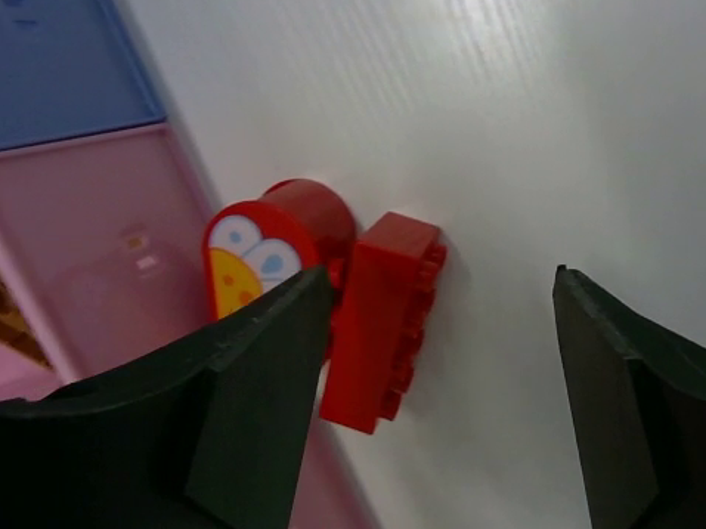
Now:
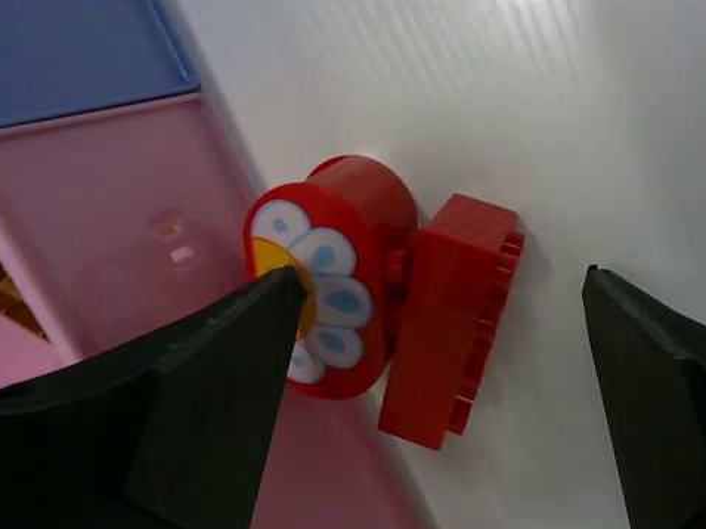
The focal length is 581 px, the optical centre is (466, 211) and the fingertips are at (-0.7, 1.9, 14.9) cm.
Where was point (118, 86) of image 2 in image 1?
[94, 117]
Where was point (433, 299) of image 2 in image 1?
[366, 301]
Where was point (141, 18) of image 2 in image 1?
[114, 57]
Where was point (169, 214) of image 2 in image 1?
[136, 228]
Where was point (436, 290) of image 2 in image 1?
[369, 293]
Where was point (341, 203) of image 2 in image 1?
[290, 219]
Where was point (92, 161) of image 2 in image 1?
[71, 182]
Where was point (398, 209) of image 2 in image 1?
[339, 224]
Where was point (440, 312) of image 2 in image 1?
[372, 312]
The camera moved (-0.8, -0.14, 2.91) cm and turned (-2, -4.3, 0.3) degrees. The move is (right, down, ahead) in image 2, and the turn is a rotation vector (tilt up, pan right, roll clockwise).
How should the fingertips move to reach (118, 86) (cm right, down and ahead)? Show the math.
In image 1: (94, 117)
Lens distortion: small
Corrected for the turn = (94, 117) rotated by (2, 4.3, -0.3) degrees = (150, 102)
Disparity in x = 150 - 118 = 32 px
Pixels from centre = 150 - 466 = -316 px
Depth = (focal length * move right - pixels from centre * move ahead) / disparity = (581 * (-0.8) - (-316) * 2.91) / 32 = (-464.8 - (-919.56)) / 32 = 454.76 / 32 = 14.2 cm
Right of the camera = (x - centre x) * depth / focal length = (118 - 466) * 14.2 / 581 = -8.5 cm
Down from the camera = (y - centre y) * depth / focal length = (86 - 211) * 14.2 / 581 = -3.1 cm
Offset = (right, down, depth) - fingertips = (-8.5, -3.1, 14.2) - (-0.7, 1.9, 14.9) = (-7.8, -5.0, -0.7) cm
Between the fingers? no
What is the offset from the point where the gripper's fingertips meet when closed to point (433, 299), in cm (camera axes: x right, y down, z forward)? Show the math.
In image 1: (366, 301)
Lens distortion: small
Corrected for the turn = (366, 301) rotated by (2, 4.3, -0.3) degrees = (411, 280)
Disparity in x = 411 - 433 = -22 px
Pixels from centre = 411 - 466 = -55 px
Depth = (focal length * move right - pixels from centre * move ahead) / disparity = (581 * (-0.8) - (-55) * 2.91) / (-22) = (-464.8 - (-160.05)) / (-22) = -304.75 / (-22) = 13.9 cm
Right of the camera = (x - centre x) * depth / focal length = (433 - 466) * 13.9 / 581 = -0.8 cm
Down from the camera = (y - centre y) * depth / focal length = (299 - 211) * 13.9 / 581 = 2.1 cm
Offset = (right, down, depth) - fingertips = (-0.8, 2.1, 13.9) - (-0.7, 1.9, 14.9) = (-0.1, 0.2, -1.0) cm
Between the fingers? yes
